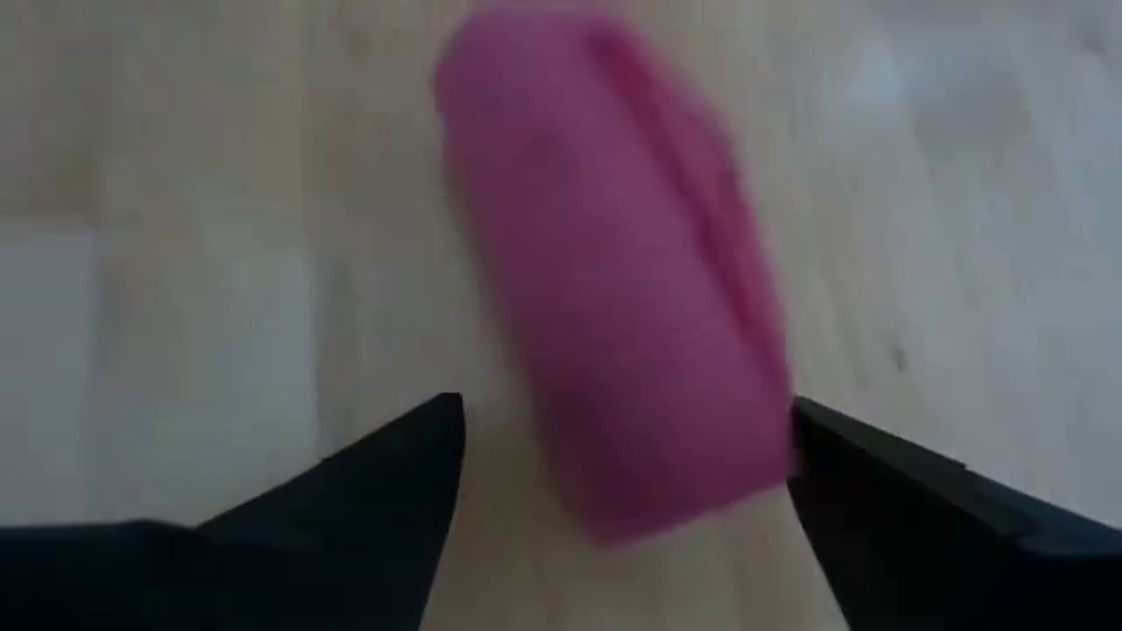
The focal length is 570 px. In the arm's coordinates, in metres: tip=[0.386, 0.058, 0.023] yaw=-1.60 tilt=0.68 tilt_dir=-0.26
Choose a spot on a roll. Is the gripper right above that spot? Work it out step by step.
Roll: at (612, 300)
Spot straight below the gripper: (621, 415)
Offset right in the picture ~ -0.006 m
Offset up in the picture ~ 0.018 m
Picture right, in the arm's axes = (cos(yaw), sin(yaw)) = (cos(-1.60), sin(-1.60)) = (-0.029, -1.000)
Picture up, in the arm's axes = (-sin(yaw), cos(yaw)) = (1.000, -0.029)
Move = offset right * picture right + offset up * picture up = -0.006 * (-0.029, -1.000) + 0.018 * (1.000, -0.029) = (0.018, 0.005) m
New position = tip + move = (0.386, 0.058) + (0.018, 0.005) = (0.404, 0.063) m
Distance to move = sqrt(0.018**2 + 0.005**2) = 0.019 m
Lined up (within 0.02 m)? 0.019 < 0.02, so yes
